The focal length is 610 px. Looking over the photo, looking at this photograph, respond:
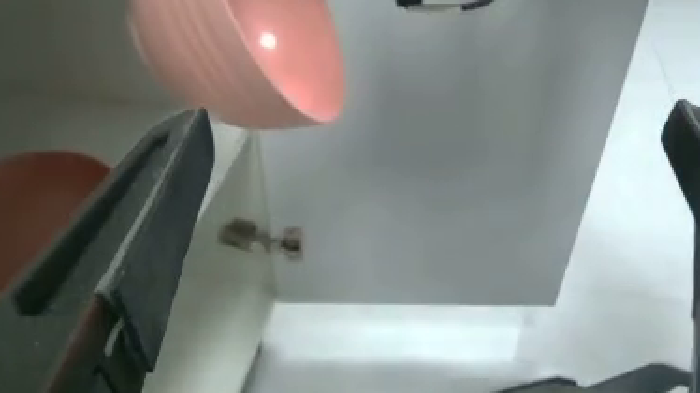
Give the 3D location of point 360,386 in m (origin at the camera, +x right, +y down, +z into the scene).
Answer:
(0.016, 0.275, 0.919)

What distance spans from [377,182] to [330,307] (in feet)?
1.13

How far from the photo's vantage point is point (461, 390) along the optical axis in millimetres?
923

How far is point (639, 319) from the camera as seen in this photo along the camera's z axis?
103.8 centimetres

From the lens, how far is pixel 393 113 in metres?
0.68

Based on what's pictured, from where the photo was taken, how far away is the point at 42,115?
2.204 ft

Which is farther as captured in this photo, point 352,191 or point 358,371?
point 358,371

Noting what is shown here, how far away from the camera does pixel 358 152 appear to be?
72.2cm

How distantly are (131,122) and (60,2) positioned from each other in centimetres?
14.2

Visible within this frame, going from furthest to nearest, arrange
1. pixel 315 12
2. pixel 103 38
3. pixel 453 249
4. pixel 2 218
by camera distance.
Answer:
pixel 453 249 → pixel 103 38 → pixel 2 218 → pixel 315 12

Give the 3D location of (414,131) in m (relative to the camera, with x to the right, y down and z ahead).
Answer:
(0.072, -0.072, 0.697)

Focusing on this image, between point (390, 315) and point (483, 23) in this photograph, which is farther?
point (390, 315)

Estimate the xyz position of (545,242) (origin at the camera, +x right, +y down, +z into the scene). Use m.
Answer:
(0.254, 0.061, 0.799)

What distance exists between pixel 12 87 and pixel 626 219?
1075mm

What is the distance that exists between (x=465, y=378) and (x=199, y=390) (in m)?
0.39

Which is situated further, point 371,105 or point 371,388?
point 371,388

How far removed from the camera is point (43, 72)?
717mm

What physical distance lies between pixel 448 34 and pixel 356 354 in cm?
53.8

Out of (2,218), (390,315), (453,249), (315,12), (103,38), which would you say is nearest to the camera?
(315,12)

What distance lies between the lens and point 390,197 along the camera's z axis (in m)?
0.76

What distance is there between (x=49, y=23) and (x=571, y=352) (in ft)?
2.79

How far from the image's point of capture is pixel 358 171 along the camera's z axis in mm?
740

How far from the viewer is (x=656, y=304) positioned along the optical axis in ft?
3.50
